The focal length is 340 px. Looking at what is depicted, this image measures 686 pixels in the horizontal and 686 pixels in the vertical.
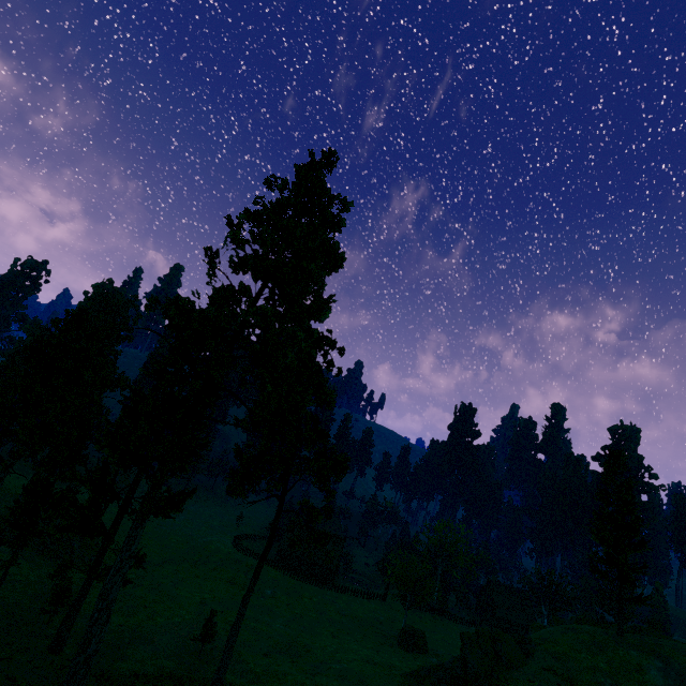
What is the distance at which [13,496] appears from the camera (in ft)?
182

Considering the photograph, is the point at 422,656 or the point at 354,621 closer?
the point at 422,656

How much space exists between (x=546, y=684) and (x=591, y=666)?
673cm

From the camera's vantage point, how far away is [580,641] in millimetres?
29719

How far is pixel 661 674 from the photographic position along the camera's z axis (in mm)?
26750

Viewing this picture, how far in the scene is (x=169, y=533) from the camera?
63344mm

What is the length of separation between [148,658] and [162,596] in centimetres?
1351

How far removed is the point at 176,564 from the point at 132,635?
20509mm

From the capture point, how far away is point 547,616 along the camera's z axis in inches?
2685

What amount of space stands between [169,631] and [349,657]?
737 inches

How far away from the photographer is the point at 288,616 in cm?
4659

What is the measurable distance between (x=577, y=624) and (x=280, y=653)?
99.0ft

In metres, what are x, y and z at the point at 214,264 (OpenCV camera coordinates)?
(-8.92, -5.49, 23.89)

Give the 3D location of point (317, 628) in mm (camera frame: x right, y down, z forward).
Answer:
(-3309, 37529, 45062)

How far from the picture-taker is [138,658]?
28656 mm

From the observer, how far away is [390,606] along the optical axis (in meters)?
60.3

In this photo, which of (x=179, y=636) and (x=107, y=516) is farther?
(x=107, y=516)

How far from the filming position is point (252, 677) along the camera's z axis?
97.6ft

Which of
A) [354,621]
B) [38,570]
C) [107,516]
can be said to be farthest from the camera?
[107,516]

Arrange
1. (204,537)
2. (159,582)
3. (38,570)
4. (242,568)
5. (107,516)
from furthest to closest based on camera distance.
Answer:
(204,537) > (107,516) > (242,568) > (159,582) > (38,570)

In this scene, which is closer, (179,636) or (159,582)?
(179,636)

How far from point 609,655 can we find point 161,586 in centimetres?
4723

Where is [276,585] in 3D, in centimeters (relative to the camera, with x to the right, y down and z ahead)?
(-1036, 3756, 5306)
